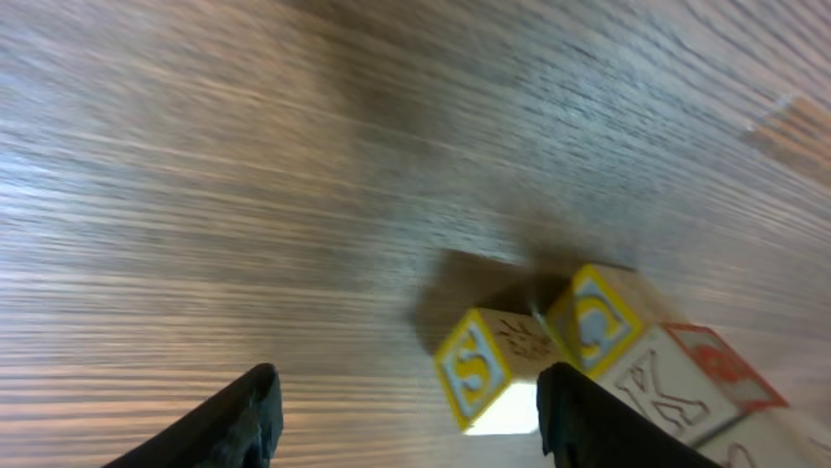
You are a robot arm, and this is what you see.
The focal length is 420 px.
Operator: Along the approach direction, how far must the gripper still advance to reach the yellow-faced cube @ (497, 350)?
Robot: 2.6 centimetres
Operator: Before grasping the red-faced cube @ (679, 377), should you move the gripper right?
A. No
B. Yes
Robot: B
Operator: Sideways move to line up with the yellow-faced cube @ (497, 350), please.
A. left by 2.5 centimetres
B. right by 2.5 centimetres
Robot: B
Operator: Along the tool's pointing axis, how far past the tip is the red-faced cube @ (679, 377)?
Robot: 1.1 centimetres
